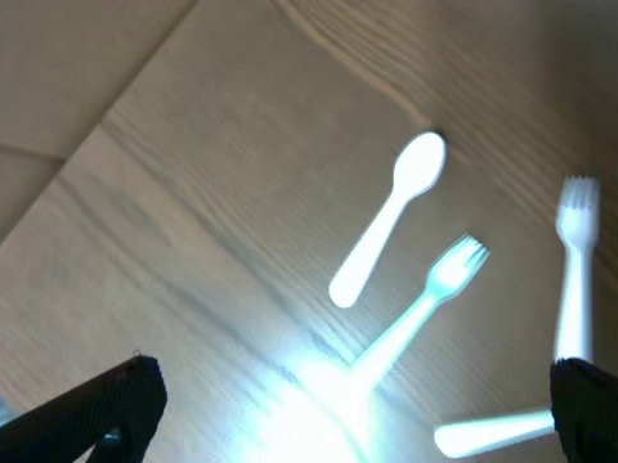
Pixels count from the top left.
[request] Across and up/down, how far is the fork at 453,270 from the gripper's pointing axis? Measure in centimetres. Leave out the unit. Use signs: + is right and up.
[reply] [8, -11]
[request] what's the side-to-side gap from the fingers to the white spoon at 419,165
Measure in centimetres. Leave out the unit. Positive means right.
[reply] 6
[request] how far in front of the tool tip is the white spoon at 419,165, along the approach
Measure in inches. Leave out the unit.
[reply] 11
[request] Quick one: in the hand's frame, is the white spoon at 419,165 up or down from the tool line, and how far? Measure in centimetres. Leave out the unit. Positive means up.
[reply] -3
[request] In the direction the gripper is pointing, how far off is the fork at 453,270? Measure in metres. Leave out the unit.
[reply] 0.22
